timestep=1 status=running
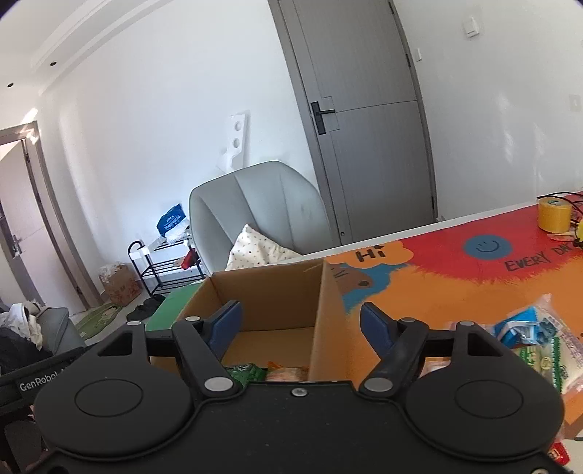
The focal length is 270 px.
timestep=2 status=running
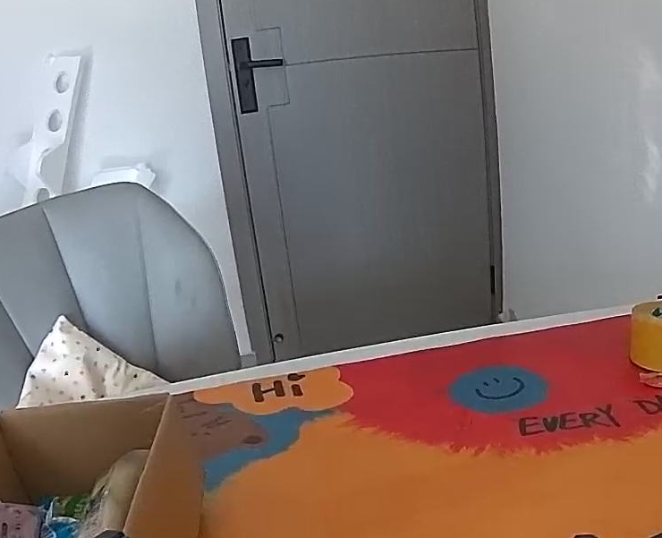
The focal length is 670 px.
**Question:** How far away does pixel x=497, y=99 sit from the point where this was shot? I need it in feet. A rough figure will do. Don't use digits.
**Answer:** seven feet

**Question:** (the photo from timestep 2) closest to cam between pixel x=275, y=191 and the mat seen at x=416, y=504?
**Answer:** the mat seen at x=416, y=504

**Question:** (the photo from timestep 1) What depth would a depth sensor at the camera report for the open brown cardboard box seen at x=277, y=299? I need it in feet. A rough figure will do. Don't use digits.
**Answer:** one foot

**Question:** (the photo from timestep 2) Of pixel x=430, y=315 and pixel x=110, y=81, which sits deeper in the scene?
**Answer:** pixel x=430, y=315

